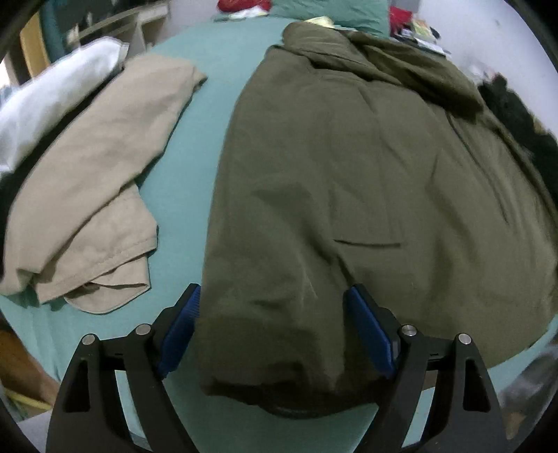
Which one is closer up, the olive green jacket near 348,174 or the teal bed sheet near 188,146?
I'd say the olive green jacket.
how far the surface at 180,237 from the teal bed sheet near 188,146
Best guess: 3.5 inches.
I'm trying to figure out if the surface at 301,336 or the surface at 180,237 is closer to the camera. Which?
Looks like the surface at 301,336.
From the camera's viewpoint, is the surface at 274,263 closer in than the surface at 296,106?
Yes.
